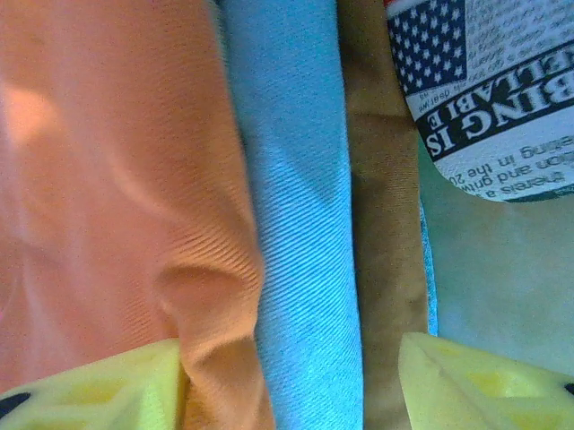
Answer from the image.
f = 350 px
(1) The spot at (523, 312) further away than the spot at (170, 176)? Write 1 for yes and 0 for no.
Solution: 1
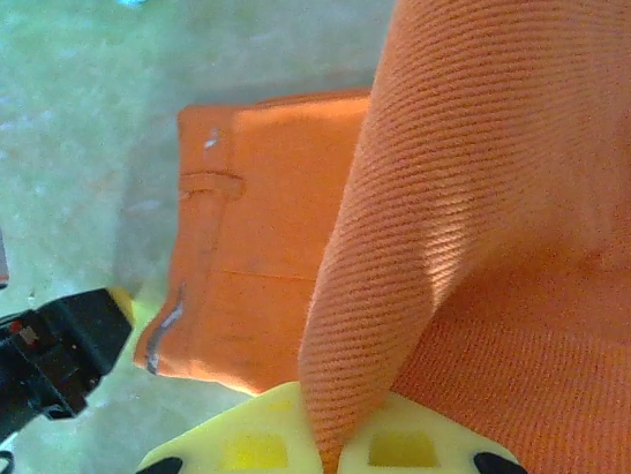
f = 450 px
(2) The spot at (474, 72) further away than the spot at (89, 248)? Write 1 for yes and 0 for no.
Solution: 0
